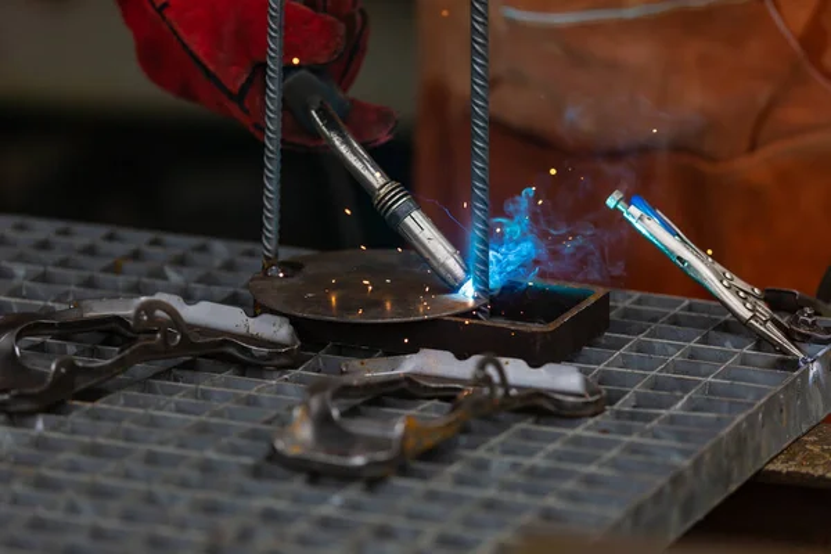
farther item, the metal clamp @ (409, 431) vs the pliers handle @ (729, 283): The pliers handle
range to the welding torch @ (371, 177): 159.3 cm
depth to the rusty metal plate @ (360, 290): 157.8 cm
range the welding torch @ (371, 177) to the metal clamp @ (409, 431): 30.5 cm
